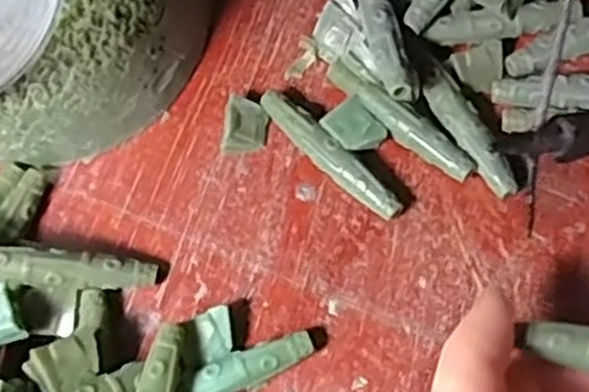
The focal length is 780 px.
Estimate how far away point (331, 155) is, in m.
0.24
